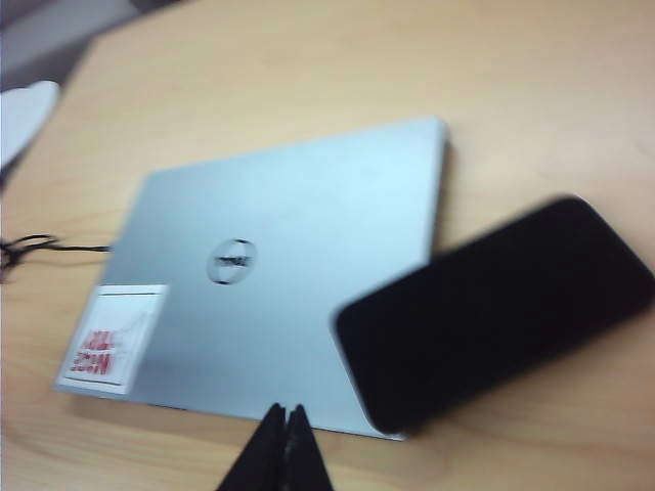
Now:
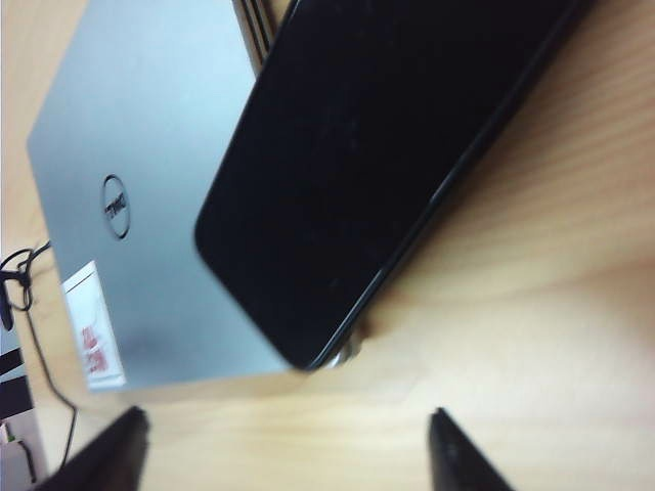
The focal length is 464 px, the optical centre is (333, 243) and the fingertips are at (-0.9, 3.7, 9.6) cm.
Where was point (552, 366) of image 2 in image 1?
out of view
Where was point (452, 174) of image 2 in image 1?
[531, 359]
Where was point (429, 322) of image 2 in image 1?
[467, 440]
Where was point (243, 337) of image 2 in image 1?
[320, 394]
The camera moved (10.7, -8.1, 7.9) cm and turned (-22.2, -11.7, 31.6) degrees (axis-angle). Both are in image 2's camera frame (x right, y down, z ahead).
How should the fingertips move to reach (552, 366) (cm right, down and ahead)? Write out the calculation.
Same point in image 1: out of view, so can't triangulate
Depth ≈ 13.3 cm
Right of the camera = (x - centre x) * depth / focal length = (552 - 333) * 13.3 / 464 = 6.3 cm
Down from the camera = (y - centre y) * depth / focal length = (366 - 243) * 13.3 / 464 = 3.5 cm
Offset = (right, down, depth) - fingertips = (6.3, 3.5, 13.3) - (-0.9, 3.7, 9.6) = (7.2, -0.2, 3.7) cm
If I closed now, would that point be between the fingertips? no
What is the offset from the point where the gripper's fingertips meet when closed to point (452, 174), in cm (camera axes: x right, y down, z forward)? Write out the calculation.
Same point in image 1: (531, 359)
Lens distortion: small
Corrected for the turn = (531, 359) rotated by (22.2, 11.7, -31.6) degrees = (645, 19)
Shift in x = 645 - 452 = 193 px
Pixels from centre = 645 - 333 = 312 px
Depth = (focal length * move right - pixels from centre * move ahead) / shift = (464 * 10.7 - 312 * 7.9) / 193 = (4964.8 - 2464.8) / 193 = 2500 / 193 = 13.0 cm
Right of the camera = (x - centre x) * depth / focal length = (452 - 333) * 13.0 / 464 = 3.3 cm
Down from the camera = (y - centre y) * depth / focal length = (174 - 243) * 13.0 / 464 = -1.9 cm
Offset = (right, down, depth) - fingertips = (3.3, -1.9, 13.0) - (-0.9, 3.7, 9.6) = (4.2, -5.6, 3.4) cm
If I closed now, would that point be between the fingertips? no
